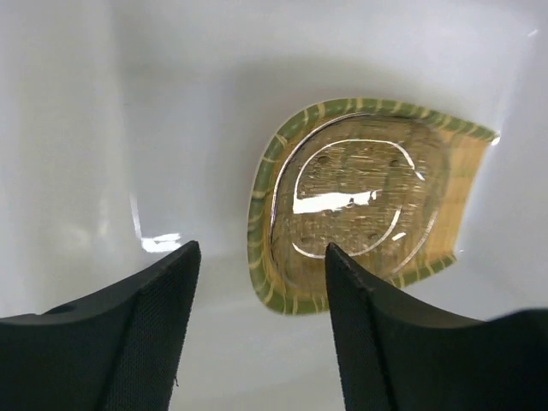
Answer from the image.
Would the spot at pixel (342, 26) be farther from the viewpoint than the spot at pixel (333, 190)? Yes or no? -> No.
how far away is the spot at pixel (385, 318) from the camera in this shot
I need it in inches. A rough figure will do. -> Roughly 3 inches.
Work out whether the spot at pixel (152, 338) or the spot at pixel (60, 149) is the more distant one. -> The spot at pixel (60, 149).
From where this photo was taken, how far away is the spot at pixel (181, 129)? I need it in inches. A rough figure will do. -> Roughly 8 inches.
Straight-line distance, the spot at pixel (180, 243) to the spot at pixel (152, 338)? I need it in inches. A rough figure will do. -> Roughly 6 inches.
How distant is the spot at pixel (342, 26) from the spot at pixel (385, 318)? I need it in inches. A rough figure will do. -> Roughly 8 inches.
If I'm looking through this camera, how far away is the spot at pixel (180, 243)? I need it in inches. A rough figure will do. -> Roughly 9 inches.
